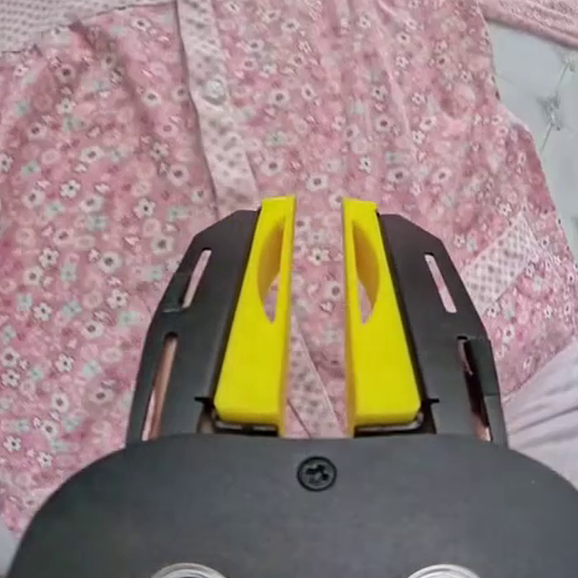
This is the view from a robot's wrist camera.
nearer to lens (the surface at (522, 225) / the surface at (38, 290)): The surface at (38, 290).
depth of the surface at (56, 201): 181mm.
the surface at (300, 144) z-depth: 199mm.
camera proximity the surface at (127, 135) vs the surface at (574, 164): The surface at (127, 135).
